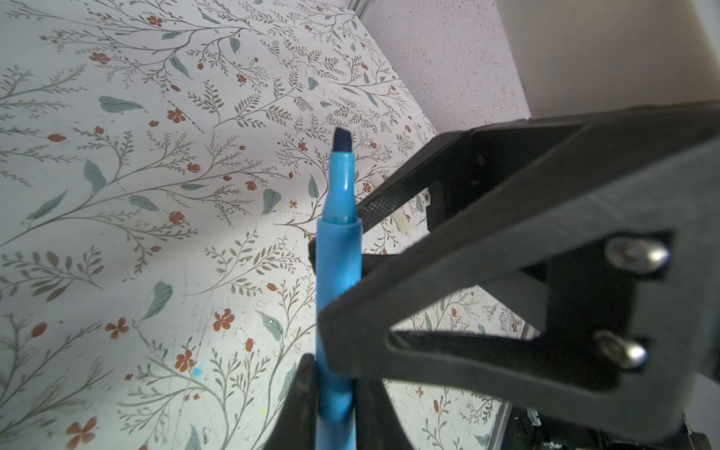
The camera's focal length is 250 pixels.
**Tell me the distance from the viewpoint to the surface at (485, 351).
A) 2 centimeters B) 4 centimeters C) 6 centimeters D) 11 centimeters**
C

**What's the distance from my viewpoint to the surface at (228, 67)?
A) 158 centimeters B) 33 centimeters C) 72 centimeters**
B

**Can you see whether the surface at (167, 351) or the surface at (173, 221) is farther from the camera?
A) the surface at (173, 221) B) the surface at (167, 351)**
A

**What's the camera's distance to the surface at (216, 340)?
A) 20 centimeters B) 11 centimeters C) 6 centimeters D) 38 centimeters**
A

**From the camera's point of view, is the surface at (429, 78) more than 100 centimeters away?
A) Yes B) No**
B

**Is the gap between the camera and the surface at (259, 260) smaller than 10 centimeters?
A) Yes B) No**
B

